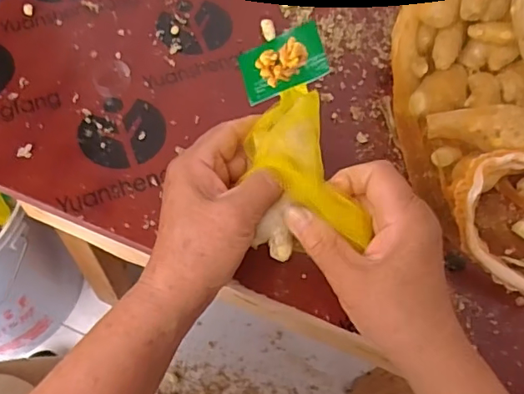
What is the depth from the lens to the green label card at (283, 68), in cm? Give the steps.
Edge pixels: (243, 80), (323, 47)
Real size parallel to the image plane ≈ 6.2 cm
Size in the image = √((323 - 243)² + (80 - 47)²) = 87 px
Focal length ≈ 530 px
Distance = focal length · real size / size in the image = 530 · 6.2 / 87 = 37.8 cm
